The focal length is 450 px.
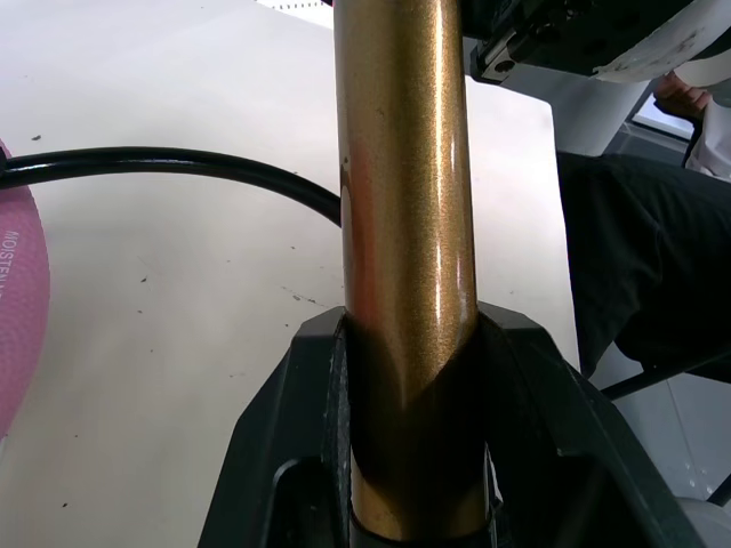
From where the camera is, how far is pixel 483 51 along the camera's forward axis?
0.13 m

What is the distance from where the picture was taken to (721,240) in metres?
0.56

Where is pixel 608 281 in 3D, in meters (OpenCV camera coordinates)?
(0.317, 0.010, 0.581)

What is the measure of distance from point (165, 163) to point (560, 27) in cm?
11.8

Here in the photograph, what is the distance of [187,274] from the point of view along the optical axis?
8.78 inches

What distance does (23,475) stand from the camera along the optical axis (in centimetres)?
14.8

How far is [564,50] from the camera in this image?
0.12 meters

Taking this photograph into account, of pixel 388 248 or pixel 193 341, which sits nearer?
pixel 388 248

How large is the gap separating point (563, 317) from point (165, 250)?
0.23 m

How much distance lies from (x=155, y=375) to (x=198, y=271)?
0.200 feet

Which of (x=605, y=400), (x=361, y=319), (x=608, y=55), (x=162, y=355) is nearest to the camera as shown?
(x=605, y=400)

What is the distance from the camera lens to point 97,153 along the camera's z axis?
135 mm

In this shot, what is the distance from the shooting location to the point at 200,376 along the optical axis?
187mm

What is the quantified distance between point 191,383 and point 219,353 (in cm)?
1.8

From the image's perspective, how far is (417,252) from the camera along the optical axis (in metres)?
0.08

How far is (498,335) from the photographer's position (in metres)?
0.08

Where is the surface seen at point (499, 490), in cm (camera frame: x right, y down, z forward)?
(2.3, 3.6, 7.5)

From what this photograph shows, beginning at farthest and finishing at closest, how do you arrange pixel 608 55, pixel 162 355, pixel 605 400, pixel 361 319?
pixel 162 355 → pixel 608 55 → pixel 361 319 → pixel 605 400

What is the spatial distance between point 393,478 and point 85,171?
0.12m

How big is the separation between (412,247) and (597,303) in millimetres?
593

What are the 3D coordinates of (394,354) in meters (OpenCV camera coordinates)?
(0.005, 0.014, 0.079)

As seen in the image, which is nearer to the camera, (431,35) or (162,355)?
(431,35)

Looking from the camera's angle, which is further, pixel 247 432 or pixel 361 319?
pixel 361 319
